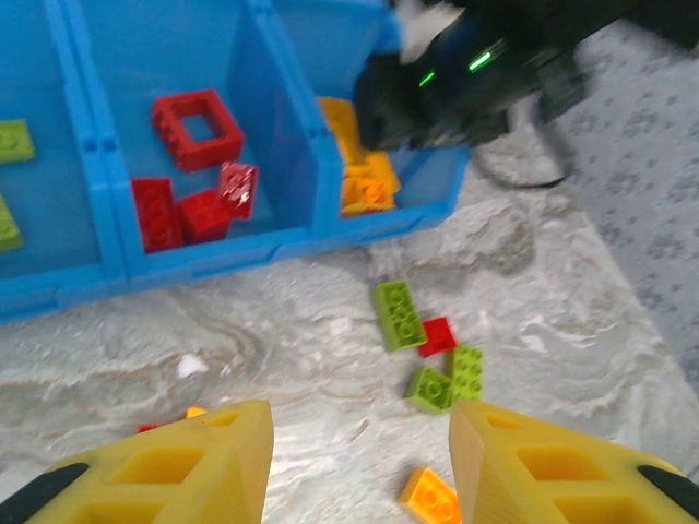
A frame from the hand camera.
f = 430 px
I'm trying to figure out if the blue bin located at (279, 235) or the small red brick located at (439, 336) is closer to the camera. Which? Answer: The blue bin, I think.
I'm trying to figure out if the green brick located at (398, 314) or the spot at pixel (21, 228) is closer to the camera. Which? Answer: The spot at pixel (21, 228), I think.
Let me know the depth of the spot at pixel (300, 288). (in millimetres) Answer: Depth: 398 mm.
